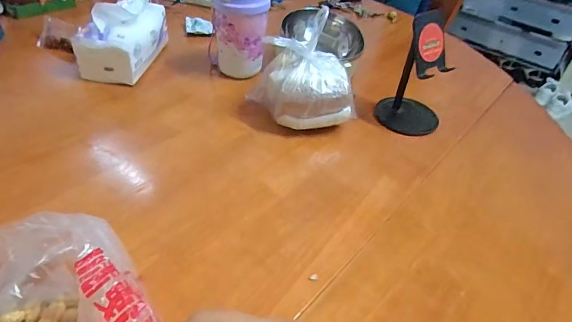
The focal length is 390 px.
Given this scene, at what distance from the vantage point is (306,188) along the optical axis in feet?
1.567

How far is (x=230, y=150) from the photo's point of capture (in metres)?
0.522

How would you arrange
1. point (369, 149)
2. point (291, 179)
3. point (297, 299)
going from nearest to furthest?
1. point (297, 299)
2. point (291, 179)
3. point (369, 149)

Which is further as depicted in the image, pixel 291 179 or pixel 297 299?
pixel 291 179

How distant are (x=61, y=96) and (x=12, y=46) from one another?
0.264 metres

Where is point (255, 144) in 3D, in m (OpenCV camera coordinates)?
(-0.042, -0.022, 0.538)

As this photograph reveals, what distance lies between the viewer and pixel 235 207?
0.442m

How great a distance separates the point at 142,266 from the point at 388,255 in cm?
24.9

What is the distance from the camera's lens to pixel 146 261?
0.369 meters

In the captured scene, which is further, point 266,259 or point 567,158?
point 567,158

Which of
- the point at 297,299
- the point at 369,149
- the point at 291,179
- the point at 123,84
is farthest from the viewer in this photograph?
the point at 123,84

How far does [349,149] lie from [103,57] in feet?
1.327

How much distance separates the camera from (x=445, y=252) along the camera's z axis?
431 mm

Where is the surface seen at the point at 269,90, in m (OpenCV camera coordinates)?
(-0.024, -0.099, 0.545)

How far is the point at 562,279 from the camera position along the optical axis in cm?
42.1

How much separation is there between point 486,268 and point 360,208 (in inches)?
5.63

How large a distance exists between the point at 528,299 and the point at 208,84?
53.6 cm

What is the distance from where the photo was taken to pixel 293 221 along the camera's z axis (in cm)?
43.5

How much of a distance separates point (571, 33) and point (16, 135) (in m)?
2.698

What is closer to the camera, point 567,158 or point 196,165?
point 196,165

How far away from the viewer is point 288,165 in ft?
1.667

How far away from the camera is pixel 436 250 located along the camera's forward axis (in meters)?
0.431

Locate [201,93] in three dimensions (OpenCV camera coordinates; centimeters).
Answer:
(-13.9, -11.2, 63.9)
